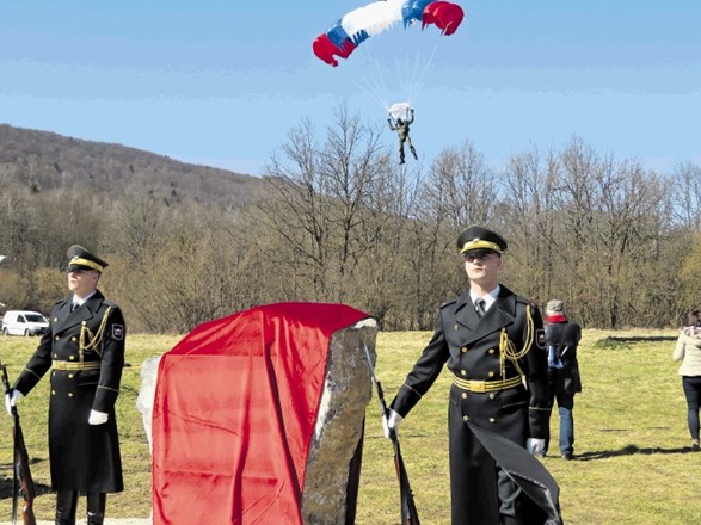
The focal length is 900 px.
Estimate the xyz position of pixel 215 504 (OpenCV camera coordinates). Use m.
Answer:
(-0.87, 1.56, 5.80)

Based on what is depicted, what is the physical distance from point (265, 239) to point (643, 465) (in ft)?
140

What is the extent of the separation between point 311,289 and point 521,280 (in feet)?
38.9

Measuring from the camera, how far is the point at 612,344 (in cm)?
2755

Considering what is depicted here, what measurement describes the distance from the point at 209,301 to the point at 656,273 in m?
24.4

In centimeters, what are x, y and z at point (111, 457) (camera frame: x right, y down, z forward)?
(-168, 137, 631)

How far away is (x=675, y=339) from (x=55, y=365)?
90.4ft

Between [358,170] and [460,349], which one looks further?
[358,170]

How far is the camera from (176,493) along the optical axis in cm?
594

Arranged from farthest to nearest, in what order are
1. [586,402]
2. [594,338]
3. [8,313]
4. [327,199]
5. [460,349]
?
1. [327,199]
2. [8,313]
3. [594,338]
4. [586,402]
5. [460,349]

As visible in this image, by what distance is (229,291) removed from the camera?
42.7 meters

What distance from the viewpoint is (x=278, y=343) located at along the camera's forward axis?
5925mm

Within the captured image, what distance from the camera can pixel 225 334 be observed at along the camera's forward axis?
604 cm

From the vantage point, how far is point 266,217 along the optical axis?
52.5 meters

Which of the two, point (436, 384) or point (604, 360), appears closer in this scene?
point (436, 384)

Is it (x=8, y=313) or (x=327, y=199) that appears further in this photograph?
(x=327, y=199)

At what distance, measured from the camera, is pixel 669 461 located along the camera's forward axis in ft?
34.1

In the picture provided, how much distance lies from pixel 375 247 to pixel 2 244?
4261 centimetres

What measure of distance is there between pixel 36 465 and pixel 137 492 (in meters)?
1.93

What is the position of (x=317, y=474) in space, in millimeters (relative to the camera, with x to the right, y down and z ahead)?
(-222, 1406, 5961)

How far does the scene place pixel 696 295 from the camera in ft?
163

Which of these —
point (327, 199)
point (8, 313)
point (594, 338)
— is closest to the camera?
point (594, 338)

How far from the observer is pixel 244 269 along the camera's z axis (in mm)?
43021
